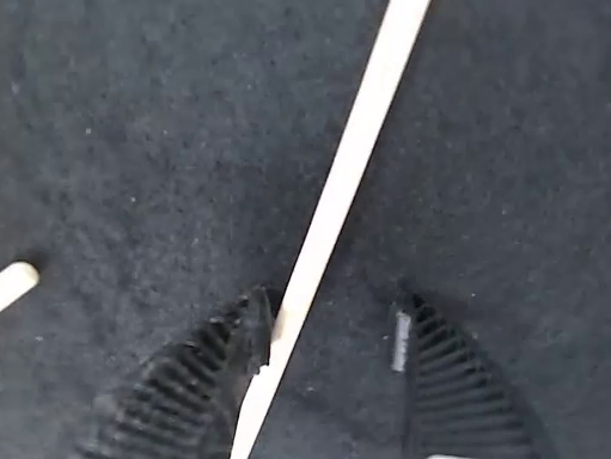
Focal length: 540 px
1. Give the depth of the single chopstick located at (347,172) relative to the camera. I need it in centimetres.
11.1 cm
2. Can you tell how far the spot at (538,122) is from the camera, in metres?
0.109 m
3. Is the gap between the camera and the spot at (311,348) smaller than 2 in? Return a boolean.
False
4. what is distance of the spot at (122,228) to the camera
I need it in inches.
4.4 in
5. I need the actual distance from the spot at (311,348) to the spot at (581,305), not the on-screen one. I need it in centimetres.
6.1 cm
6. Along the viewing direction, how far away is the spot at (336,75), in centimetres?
10.0 cm
